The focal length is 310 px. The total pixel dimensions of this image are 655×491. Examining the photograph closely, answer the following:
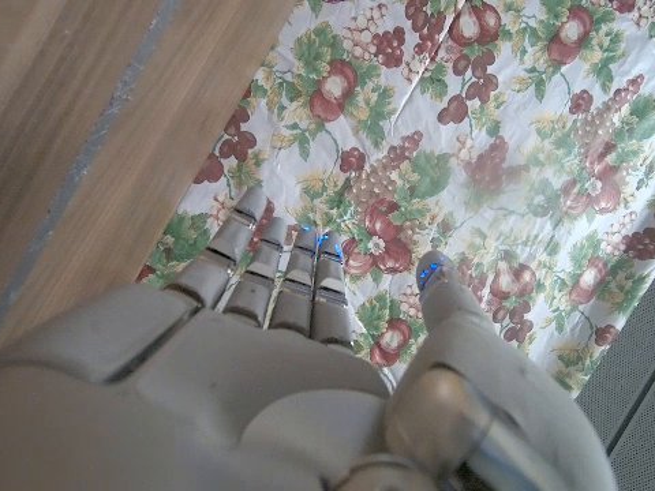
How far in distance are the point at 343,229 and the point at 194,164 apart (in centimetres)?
24.9

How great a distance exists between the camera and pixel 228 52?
357mm

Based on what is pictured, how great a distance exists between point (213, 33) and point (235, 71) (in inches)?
3.91

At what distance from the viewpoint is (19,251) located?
8.72 inches

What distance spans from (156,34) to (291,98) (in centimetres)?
28.6

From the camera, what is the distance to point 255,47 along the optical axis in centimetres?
42.7

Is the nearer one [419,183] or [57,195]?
[57,195]

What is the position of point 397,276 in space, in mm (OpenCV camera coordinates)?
(128, 52, 549)

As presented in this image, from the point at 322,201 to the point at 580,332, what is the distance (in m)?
0.571

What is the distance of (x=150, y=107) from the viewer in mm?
273

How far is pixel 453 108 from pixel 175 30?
17.19 inches

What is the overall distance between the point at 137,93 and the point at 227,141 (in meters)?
0.249

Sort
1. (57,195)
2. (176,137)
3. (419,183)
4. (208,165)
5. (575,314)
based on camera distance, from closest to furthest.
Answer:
1. (57,195)
2. (176,137)
3. (208,165)
4. (419,183)
5. (575,314)

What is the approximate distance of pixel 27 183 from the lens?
197 millimetres

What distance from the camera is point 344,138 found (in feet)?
1.686

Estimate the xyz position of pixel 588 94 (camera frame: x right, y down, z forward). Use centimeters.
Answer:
(46.3, -24.6, 54.1)

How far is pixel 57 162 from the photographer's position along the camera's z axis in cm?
21.0

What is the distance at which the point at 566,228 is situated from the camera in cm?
56.8

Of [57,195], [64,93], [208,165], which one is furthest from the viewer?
[208,165]

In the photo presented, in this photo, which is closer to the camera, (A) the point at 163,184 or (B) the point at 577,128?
(A) the point at 163,184

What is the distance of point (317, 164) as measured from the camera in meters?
0.514

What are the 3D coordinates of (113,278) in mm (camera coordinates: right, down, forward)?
(-279, 41, 404)

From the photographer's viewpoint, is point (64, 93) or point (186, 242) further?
point (186, 242)
